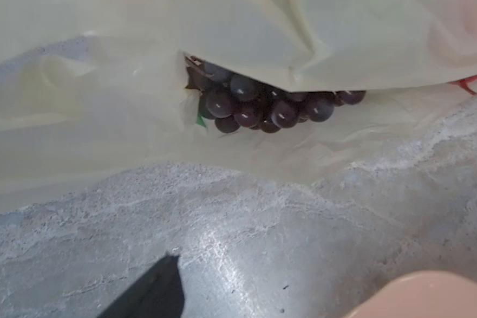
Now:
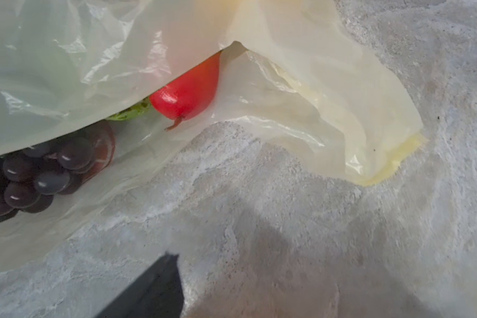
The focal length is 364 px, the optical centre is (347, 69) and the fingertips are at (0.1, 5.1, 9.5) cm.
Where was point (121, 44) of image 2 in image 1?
out of view
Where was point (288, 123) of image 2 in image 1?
out of view
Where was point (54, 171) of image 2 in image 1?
[327, 100]
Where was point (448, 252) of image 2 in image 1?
out of view
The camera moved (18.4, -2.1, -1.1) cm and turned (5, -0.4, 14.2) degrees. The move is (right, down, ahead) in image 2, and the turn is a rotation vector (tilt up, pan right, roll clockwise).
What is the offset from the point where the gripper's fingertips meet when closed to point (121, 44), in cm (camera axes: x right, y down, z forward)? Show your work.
In image 1: out of view, so can't triangulate
Estimated depth ~ 17.7 cm
Right of the camera = (x - centre x) * depth / focal length = (121 - 347) * 17.7 / 364 = -11.0 cm
Down from the camera = (y - centre y) * depth / focal length = (44 - 69) * 17.7 / 364 = -1.2 cm
Offset = (right, down, depth) - fingertips = (-11.0, -1.2, 17.7) - (0.1, 5.1, 9.5) = (-11.1, -6.3, 8.2) cm
Between the fingers? no
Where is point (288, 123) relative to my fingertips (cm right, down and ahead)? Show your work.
In image 1: out of view, so can't triangulate
Estimated depth ~ 24.4 cm
Right of the camera ~ -3.9 cm
Down from the camera ~ 3.4 cm
Offset = (right, down, depth) - fingertips = (-3.9, 3.4, 24.4) - (0.1, 5.1, 9.5) = (-4.0, -1.7, 14.9) cm
Between the fingers? no
